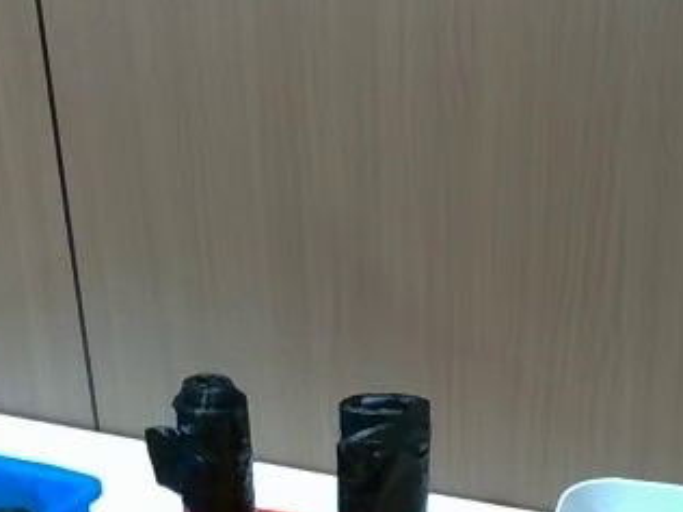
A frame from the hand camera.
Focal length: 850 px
1. How far would I have to move to get from the surface at x=675, y=106 to the surface at x=228, y=171 in a straight line (centimeters)?
32.4 cm
2. Let me know the depth of the surface at x=225, y=50. Answer in centimeters.
62.8 cm
3. Need depth of the surface at x=675, y=106 from the camera. Answer in centimeters.
50.6 cm
4. By what amount is the surface at x=74, y=314 deeper than the surface at x=532, y=126 (centimeters)?
20.3 cm
